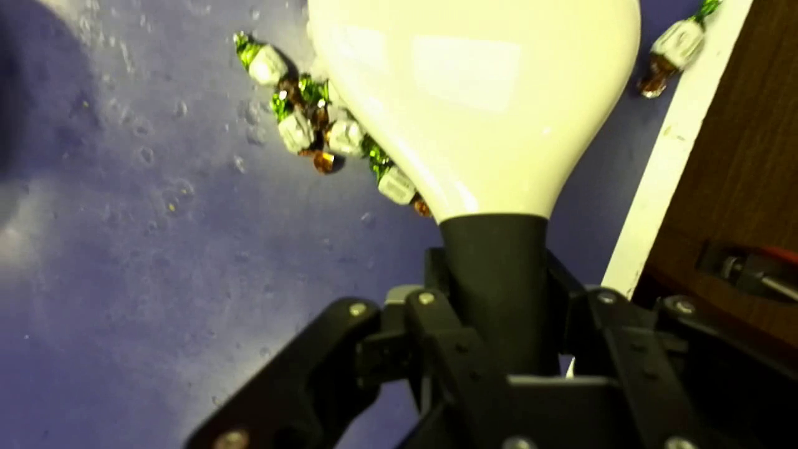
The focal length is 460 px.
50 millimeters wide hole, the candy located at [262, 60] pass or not yes
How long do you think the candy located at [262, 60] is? approx. 41 millimeters
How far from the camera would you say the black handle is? approx. 139 millimeters
